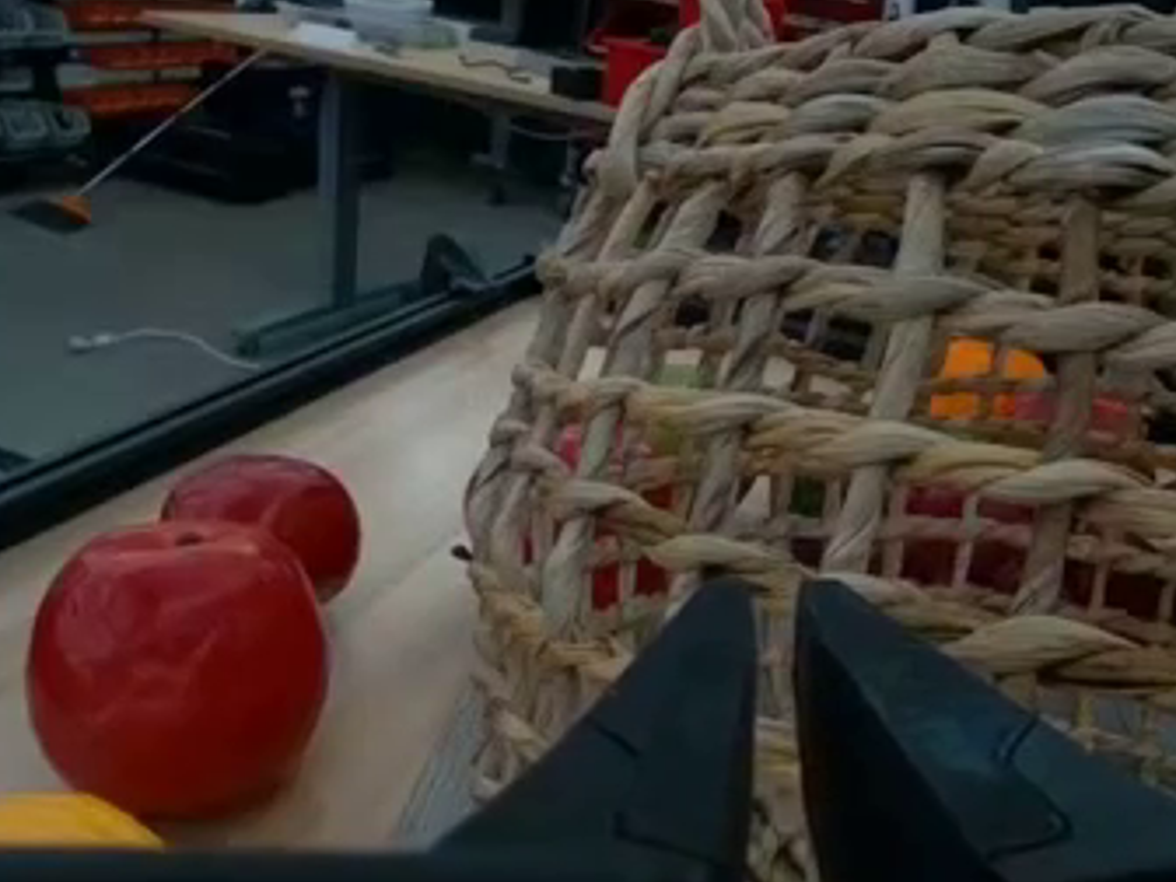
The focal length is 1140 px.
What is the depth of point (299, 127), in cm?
390.4
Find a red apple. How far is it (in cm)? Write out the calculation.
Position in the image: (176, 663)
Edges: (178, 523), (178, 817)
Apparent span = 817 − 523 = 294 px
True span ≈ 7.7 cm
Distance from the camera = focal length × true span ÷ apparent span = 1140 × 7.7 ÷ 294 = 29.9 cm
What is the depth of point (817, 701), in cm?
9.4
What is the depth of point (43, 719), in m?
0.286
